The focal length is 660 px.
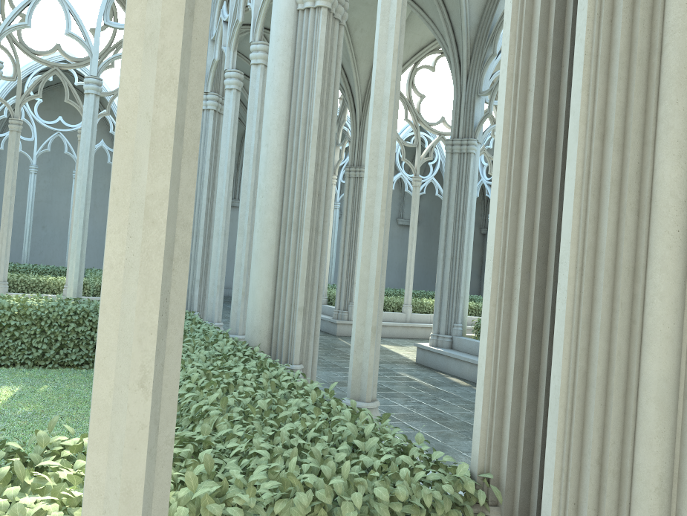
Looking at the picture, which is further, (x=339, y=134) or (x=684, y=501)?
(x=339, y=134)

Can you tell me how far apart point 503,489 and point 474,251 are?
30.6 meters

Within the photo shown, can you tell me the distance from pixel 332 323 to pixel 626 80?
14.0m

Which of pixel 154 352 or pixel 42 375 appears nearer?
pixel 154 352

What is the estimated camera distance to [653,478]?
2032 millimetres

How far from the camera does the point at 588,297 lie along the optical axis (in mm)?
2125

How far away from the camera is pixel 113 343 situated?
1577 mm

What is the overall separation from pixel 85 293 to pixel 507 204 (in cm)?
1346

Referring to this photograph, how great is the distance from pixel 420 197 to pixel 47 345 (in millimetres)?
24325

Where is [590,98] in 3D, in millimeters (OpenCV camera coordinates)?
(802, -518, 2134)

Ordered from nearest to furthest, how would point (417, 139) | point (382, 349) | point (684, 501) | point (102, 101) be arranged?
point (684, 501)
point (382, 349)
point (417, 139)
point (102, 101)

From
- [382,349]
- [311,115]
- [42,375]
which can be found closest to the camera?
[311,115]

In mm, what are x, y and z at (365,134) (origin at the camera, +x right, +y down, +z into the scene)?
(539, -2992, 15900)

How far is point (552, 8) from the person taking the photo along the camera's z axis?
8.15 ft

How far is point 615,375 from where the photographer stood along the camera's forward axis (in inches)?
81.9

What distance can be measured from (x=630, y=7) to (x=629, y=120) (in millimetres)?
369

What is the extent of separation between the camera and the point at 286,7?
5641 mm

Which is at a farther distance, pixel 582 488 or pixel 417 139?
pixel 417 139

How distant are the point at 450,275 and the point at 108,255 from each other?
409 inches

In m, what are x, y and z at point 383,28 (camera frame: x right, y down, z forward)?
(0.26, -1.49, 4.26)

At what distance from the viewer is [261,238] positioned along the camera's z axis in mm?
5630

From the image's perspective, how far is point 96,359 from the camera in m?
1.58

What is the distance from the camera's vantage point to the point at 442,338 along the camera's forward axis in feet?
38.2
